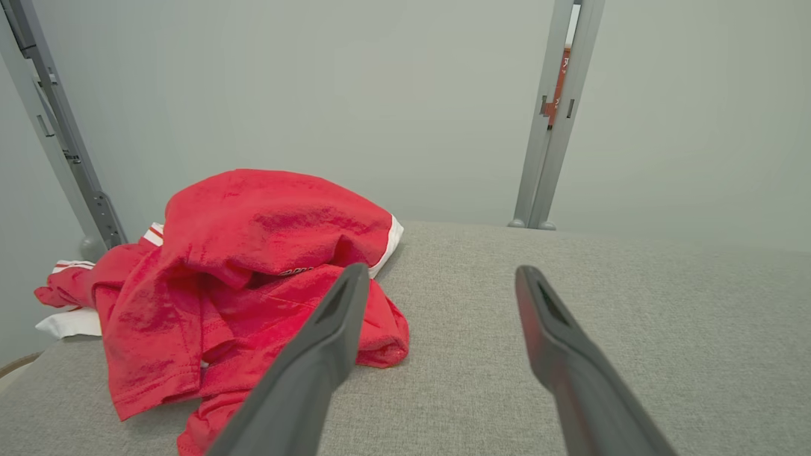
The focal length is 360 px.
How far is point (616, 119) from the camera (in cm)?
68.0
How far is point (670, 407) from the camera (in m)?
0.267
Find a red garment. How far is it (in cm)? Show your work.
Pixel: (206, 293)
Edges: (108, 384), (304, 175)
Size in the image = sqrt((304 - 108)**2 + (384 - 175)**2) = 287 px
Physical size ~ 23.4 cm
Depth = focal length * physical size / size in the image = 360 * 23.4 / 287 = 29.4 cm
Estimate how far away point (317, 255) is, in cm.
30.7
